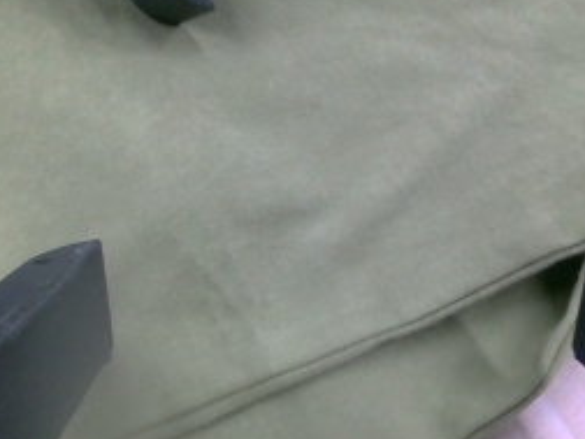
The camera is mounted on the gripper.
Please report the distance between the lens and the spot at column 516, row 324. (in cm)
12 centimetres
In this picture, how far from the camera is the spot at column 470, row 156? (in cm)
13 centimetres
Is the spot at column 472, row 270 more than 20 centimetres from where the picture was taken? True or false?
False
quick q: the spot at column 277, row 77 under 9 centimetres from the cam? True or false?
False
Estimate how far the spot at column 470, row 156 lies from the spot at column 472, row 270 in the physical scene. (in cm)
3 centimetres
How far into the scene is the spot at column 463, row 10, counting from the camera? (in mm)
144 millimetres
